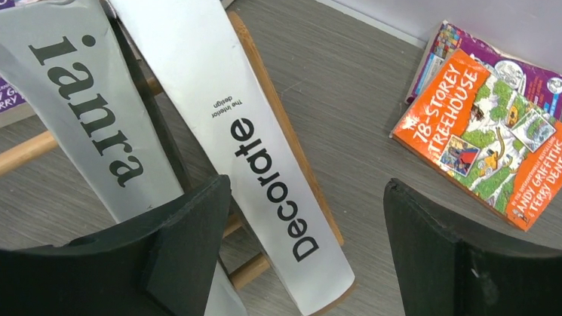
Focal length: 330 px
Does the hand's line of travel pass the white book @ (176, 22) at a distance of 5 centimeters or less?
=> No
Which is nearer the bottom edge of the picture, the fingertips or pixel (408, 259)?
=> Pixel (408, 259) is nearer the bottom of the picture than the fingertips.
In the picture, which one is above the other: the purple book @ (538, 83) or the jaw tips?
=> The purple book @ (538, 83) appears above the jaw tips in the picture.
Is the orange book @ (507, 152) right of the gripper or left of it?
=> Pretty sure it's right.
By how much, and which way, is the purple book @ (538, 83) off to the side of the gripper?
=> Roughly 32 centimeters to the right.
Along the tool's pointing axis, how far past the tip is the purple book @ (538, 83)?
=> Close to 27 centimeters.
